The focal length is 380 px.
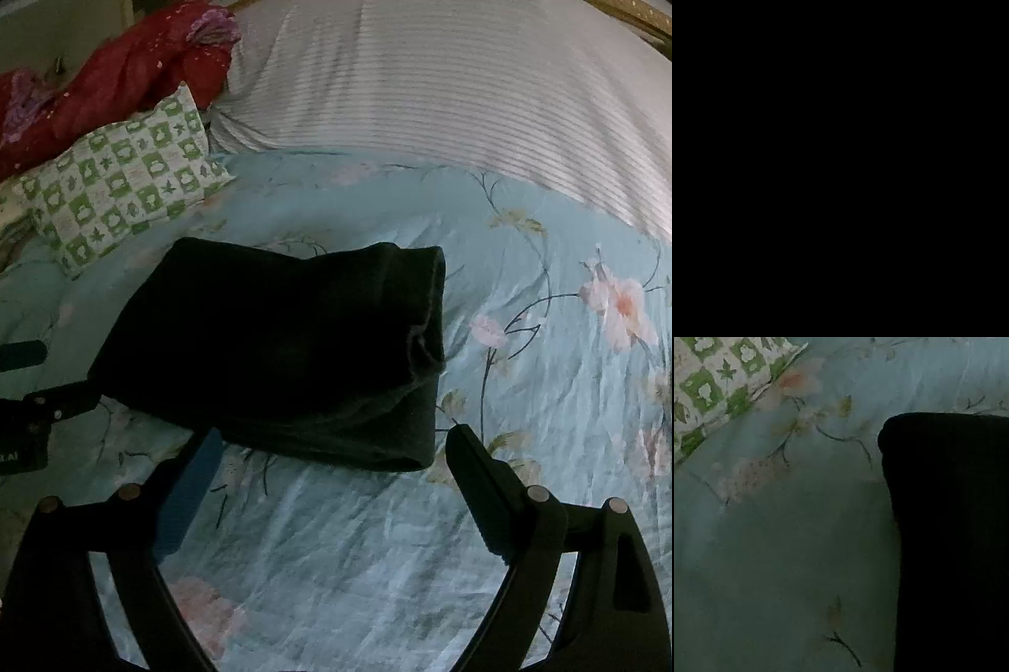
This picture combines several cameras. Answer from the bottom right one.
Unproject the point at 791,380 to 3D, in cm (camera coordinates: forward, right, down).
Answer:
(43.2, -6.4, -14.8)

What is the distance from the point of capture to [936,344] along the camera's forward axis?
1.309 feet

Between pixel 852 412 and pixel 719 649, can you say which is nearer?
pixel 719 649

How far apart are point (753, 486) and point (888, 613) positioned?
16.8cm

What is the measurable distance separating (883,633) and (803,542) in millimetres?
91

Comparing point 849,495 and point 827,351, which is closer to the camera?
point 849,495

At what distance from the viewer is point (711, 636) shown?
0.751 feet

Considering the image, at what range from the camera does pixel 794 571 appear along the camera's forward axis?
0.25 meters

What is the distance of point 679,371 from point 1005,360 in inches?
13.57

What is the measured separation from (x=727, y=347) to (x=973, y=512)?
14.04 inches

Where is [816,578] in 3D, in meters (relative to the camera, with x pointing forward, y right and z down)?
(0.239, -0.017, 0.047)

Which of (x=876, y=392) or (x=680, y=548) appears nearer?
(x=680, y=548)

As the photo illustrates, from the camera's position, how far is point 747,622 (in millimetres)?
230

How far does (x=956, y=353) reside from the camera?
38.0 cm

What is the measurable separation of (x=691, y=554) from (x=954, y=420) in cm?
21.5

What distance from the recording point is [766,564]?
10.12 inches

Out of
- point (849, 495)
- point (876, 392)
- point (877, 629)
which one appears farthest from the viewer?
point (876, 392)

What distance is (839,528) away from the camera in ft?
0.86

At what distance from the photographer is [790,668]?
0.20m

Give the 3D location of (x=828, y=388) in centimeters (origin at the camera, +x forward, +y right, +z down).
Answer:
(39.6, -1.8, -12.6)

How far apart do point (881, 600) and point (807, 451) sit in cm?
16.3

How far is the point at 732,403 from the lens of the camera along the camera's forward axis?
421 mm

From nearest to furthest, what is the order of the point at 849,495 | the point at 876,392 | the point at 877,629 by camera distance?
the point at 877,629 → the point at 849,495 → the point at 876,392
